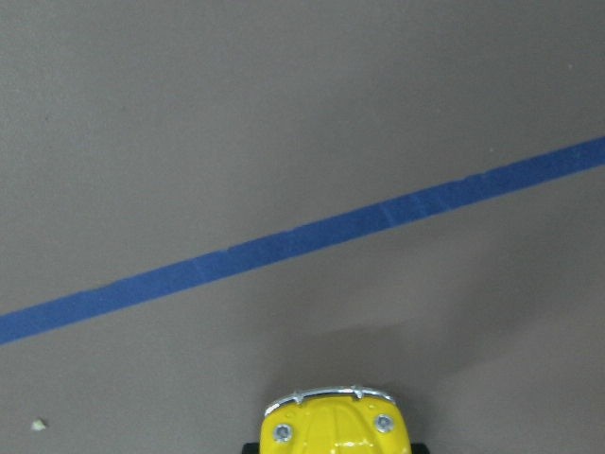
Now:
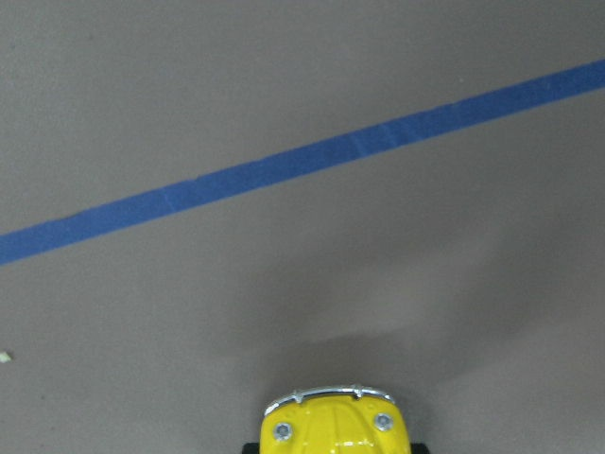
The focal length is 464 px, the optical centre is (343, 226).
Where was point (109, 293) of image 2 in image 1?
[142, 362]
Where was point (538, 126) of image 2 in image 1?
[568, 194]
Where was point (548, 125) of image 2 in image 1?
[578, 193]
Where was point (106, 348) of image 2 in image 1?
[139, 416]
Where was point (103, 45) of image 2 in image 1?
[134, 117]
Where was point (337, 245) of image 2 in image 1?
[368, 314]
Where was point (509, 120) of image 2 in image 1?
[538, 189]
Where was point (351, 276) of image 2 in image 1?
[382, 344]
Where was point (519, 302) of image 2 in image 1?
[549, 369]
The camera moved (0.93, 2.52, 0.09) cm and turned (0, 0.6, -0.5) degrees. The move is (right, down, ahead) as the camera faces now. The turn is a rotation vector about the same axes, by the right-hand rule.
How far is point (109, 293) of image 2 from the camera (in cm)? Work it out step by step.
Same point in image 1: (142, 362)
Lens distortion: small
Corrected for the turn = (142, 362) rotated by (0, -0.6, 0.5) degrees = (135, 361)
Shift in y = 361 - 293 = 68 px
Pixels from centre = 361 - 226 = 135 px
Depth = (focal length × move down - pixels from centre × move ahead) / shift = (464 × 2.52 - 135 × 0.09) / 68 = (1169.28 - 12.15) / 68 = 1157.13 / 68 = 17.0 cm
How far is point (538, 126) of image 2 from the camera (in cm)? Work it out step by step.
Same point in image 1: (568, 194)
Lens distortion: small
Corrected for the turn = (568, 194) rotated by (0, -0.6, 0.5) degrees = (562, 196)
Shift in y = 196 - 126 = 70 px
Pixels from centre = 196 - 226 = -30 px
Depth = (focal length × move down - pixels from centre × move ahead) / shift = (464 × 2.52 - (-30) × 0.09) / 70 = (1169.28 - (-2.7)) / 70 = 1171.98 / 70 = 16.7 cm
